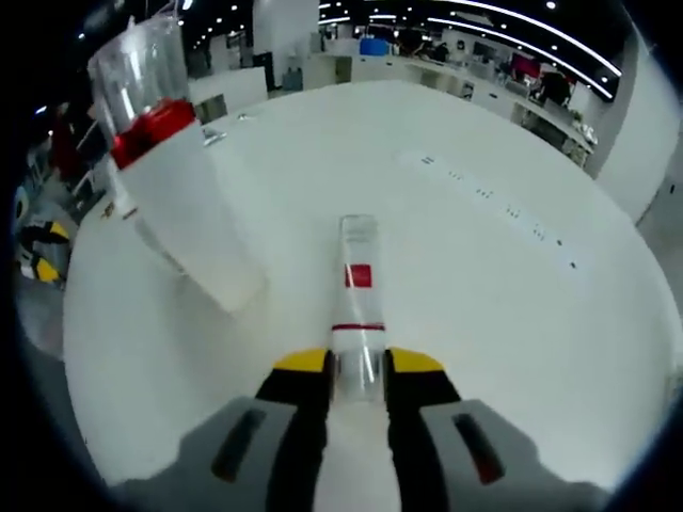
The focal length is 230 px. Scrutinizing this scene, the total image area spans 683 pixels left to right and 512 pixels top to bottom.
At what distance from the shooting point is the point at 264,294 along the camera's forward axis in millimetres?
146

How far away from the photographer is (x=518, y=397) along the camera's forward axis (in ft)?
0.33

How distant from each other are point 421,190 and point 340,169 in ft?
0.30

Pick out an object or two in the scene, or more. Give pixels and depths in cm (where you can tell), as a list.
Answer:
- white table (502, 320): 13.8 cm
- large white bottle (187, 213): 7.2 cm
- small clear bottle (358, 288)

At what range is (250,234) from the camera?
18.0cm

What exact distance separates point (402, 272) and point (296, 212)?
108mm

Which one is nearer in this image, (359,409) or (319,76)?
(359,409)

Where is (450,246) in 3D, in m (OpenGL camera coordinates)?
(0.080, 0.003, -0.179)

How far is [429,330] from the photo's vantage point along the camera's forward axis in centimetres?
13.6

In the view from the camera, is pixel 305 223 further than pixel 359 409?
Yes

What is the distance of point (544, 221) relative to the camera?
21.3cm

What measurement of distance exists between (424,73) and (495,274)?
2.81 metres

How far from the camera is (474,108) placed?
1.744ft

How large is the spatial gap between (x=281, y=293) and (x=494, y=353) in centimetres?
15.7

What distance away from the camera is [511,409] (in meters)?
0.10

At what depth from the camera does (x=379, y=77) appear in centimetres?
205.8

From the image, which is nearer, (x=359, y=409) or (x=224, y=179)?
(x=359, y=409)

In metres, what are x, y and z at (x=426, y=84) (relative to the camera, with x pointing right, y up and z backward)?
(0.846, 2.021, -2.083)
